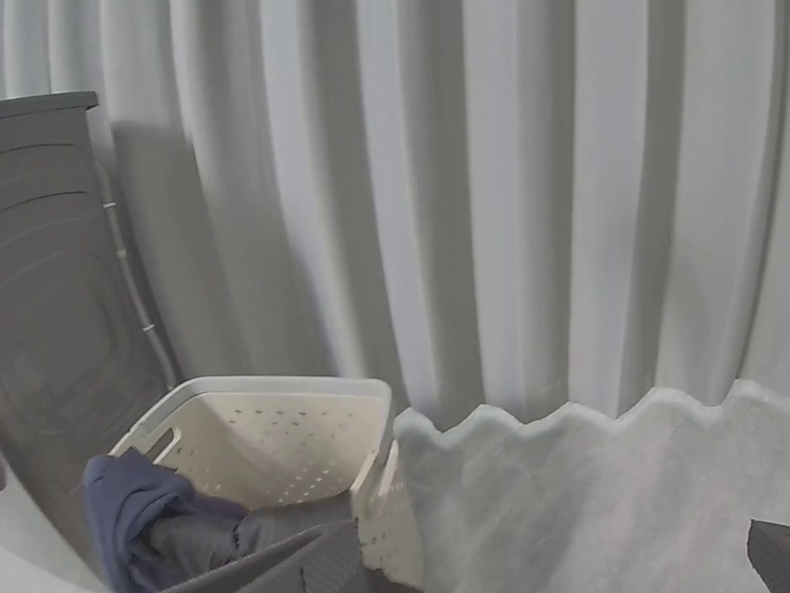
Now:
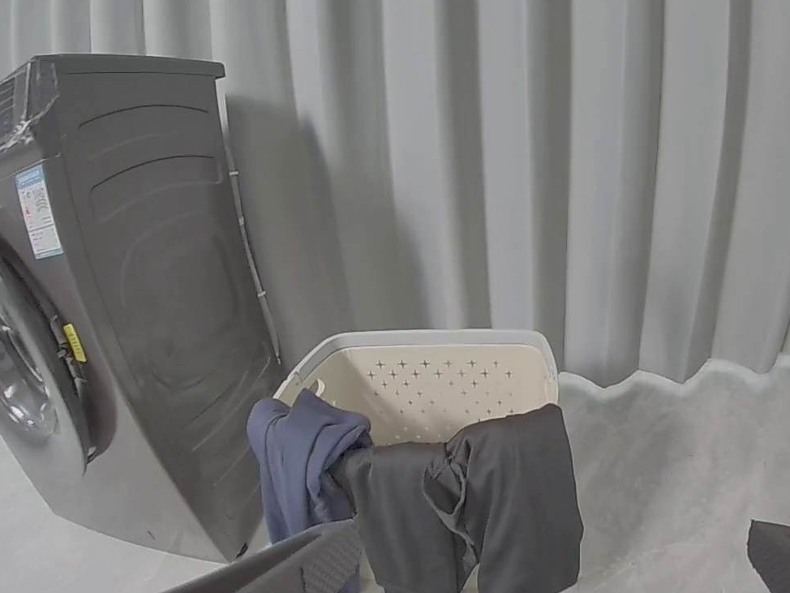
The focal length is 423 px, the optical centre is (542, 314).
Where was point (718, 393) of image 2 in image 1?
[659, 429]
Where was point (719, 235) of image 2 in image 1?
[651, 251]
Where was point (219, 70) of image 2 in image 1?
[91, 100]
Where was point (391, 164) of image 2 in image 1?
[279, 183]
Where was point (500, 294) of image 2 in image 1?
[401, 323]
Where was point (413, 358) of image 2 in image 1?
[269, 406]
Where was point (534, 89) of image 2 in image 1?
[411, 91]
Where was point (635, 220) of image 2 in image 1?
[545, 236]
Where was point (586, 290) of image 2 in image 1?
[496, 317]
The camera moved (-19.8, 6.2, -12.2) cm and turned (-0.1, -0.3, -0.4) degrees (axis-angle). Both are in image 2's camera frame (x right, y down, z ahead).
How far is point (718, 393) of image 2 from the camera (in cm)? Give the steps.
Same point in image 1: (659, 429)
Lens distortion: too large to triangulate
Estimated depth ≈ 108.9 cm
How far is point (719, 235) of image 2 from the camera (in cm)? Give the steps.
Same point in image 1: (651, 251)
Lens distortion: too large to triangulate
Estimated depth ≈ 96.5 cm
